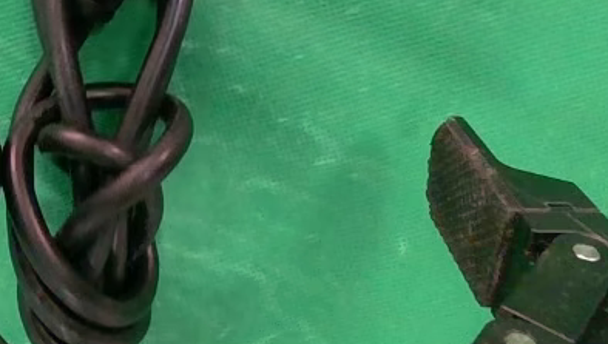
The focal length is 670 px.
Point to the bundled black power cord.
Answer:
[97,173]

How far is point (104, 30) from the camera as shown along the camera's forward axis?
0.169m

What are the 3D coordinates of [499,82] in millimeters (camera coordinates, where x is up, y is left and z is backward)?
(26, -54, -203)

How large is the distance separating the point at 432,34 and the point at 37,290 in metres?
0.125

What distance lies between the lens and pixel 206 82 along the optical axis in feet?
0.598

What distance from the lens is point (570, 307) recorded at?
0.344ft

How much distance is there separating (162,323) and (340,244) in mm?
59

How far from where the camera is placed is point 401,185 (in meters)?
0.208

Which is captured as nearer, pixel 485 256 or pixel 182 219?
pixel 485 256

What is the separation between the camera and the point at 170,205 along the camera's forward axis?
0.631ft

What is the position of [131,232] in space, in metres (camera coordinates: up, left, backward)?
(-0.015, 0.042, -0.161)

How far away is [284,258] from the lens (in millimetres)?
207

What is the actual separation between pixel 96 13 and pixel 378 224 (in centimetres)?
10.5

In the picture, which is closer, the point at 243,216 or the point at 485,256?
the point at 485,256

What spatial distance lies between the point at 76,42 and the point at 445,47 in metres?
0.102

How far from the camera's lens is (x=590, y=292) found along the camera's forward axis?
0.357 ft

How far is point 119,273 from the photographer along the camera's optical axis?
15.9 cm
